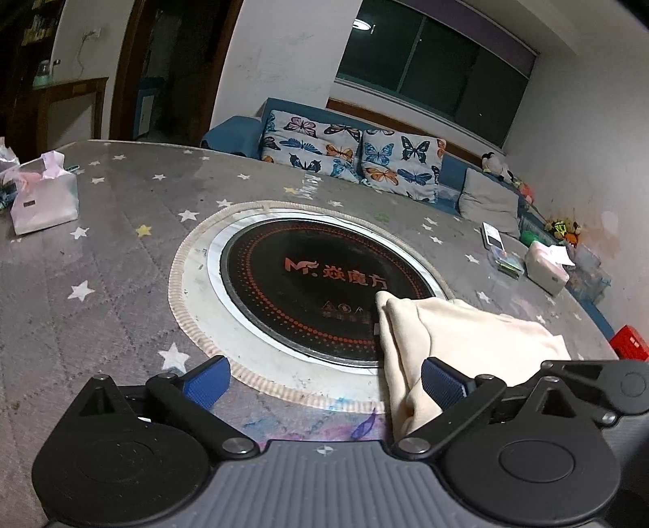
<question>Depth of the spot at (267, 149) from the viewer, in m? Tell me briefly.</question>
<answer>Estimated at 1.63 metres.</answer>
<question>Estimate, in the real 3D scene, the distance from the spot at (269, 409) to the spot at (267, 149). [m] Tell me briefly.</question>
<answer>Around 1.73 metres.</answer>
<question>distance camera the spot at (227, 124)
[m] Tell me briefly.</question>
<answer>It's roughly 1.37 metres from the lens.</answer>
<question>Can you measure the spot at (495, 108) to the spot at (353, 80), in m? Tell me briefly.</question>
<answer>Straight line: 1.59 metres.</answer>
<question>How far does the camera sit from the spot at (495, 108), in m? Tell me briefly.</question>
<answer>I'd estimate 2.47 metres.</answer>
